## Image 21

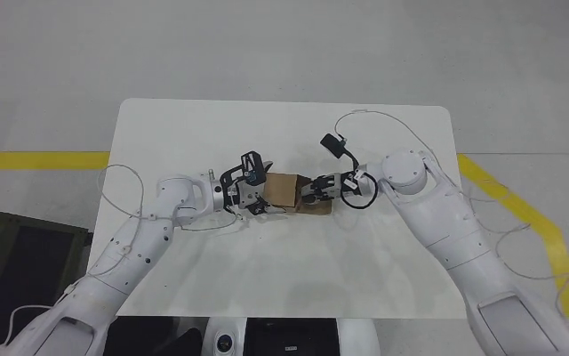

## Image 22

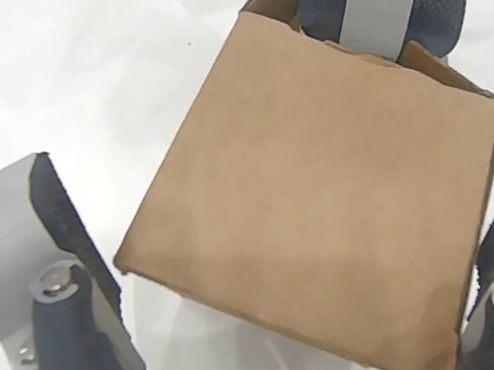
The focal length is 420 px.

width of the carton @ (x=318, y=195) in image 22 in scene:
8.0 centimeters.
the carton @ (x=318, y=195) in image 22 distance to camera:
10.2 centimeters.
